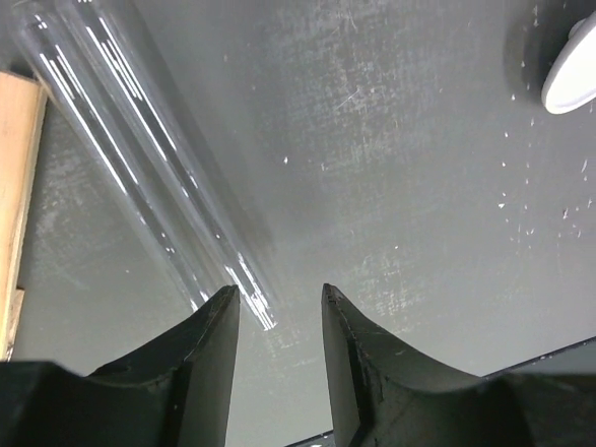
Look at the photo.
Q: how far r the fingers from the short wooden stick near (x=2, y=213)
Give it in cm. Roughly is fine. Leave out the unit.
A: 10
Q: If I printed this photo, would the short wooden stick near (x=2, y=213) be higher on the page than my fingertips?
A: yes
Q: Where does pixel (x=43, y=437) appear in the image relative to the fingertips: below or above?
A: below
